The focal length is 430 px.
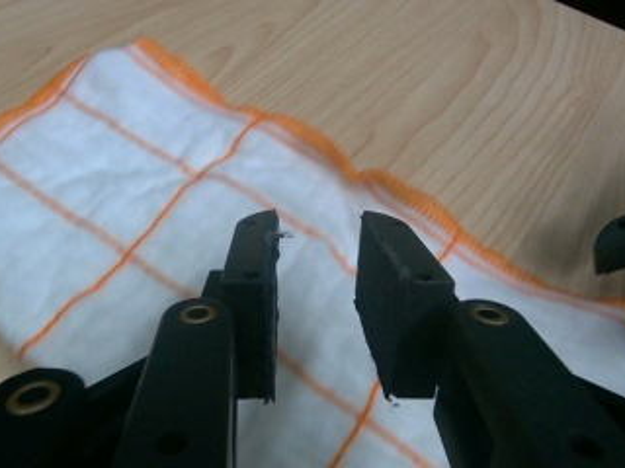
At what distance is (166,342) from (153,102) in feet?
0.471

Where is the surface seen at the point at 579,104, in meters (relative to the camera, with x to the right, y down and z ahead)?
(0.151, -0.074, 0.253)

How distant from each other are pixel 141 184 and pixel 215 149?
0.033 metres

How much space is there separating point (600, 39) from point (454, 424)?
33.1cm

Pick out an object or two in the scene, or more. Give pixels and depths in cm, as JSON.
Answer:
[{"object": "cloth", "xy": [108, 166], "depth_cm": 15.7}]

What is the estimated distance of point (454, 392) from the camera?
2.84 inches

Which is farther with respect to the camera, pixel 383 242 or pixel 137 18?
pixel 137 18

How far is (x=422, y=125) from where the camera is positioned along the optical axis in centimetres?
21.8

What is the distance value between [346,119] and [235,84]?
0.059 metres

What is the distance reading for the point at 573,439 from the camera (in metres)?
0.051

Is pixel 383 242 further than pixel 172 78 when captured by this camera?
No

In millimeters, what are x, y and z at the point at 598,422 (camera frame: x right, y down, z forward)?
(34, 22, 52)

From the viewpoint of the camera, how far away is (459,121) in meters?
0.225

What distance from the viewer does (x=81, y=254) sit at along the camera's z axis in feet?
0.425

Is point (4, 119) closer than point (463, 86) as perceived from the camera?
Yes

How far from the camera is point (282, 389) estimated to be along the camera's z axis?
123 millimetres

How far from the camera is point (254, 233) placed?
0.095 metres

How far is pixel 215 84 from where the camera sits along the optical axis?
0.211 meters
